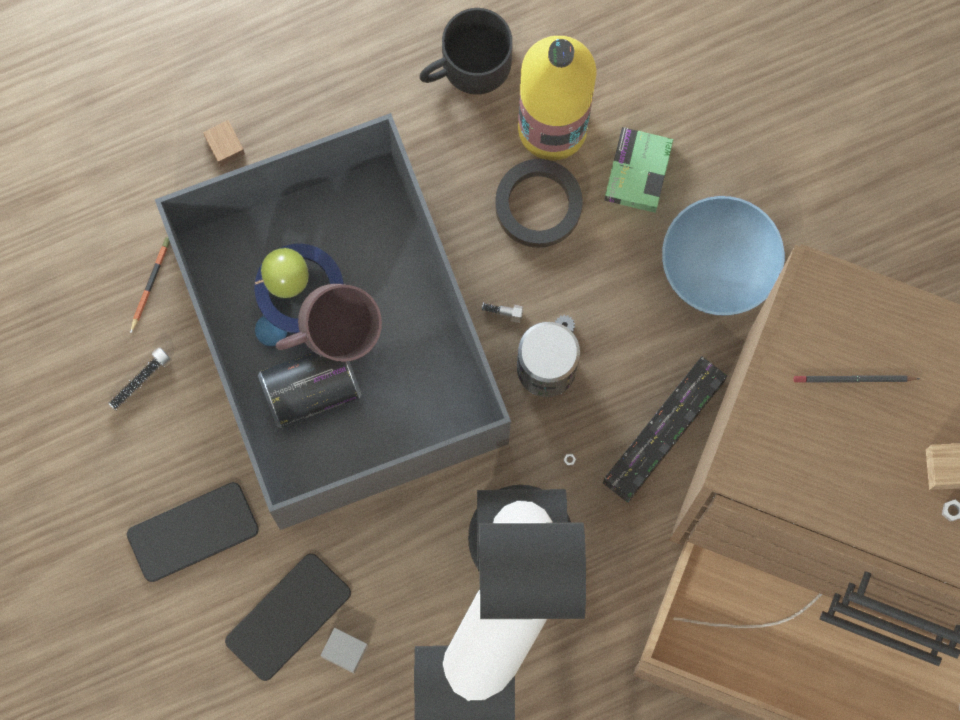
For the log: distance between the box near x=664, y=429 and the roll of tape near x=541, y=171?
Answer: About 0.36 m apart.
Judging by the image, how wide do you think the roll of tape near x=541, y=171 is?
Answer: Maybe 0.11 m.
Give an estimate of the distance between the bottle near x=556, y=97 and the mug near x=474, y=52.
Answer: Roughly 0.29 m.
